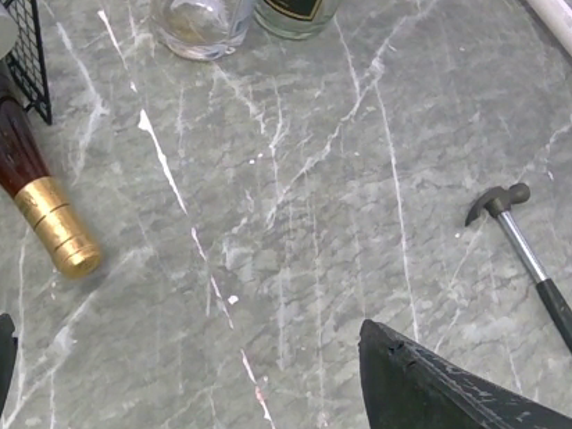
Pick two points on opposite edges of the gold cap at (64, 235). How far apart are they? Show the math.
True size ≈ 6.8 cm
Endpoints: (31, 183), (88, 273)
Apparent size = sqrt((88 - 31)^2 + (273 - 183)^2) = 107 px
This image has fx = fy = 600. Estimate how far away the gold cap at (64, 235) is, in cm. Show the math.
Depth = focal length * true size / apparent size = 600 * 6.8 / 107 = 38.1 cm
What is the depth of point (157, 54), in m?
0.52
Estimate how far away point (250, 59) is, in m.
0.53
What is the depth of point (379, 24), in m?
0.58
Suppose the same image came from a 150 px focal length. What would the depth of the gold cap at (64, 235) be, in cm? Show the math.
Depth = focal length * true size / apparent size = 150 * 6.8 / 107 = 9.5 cm
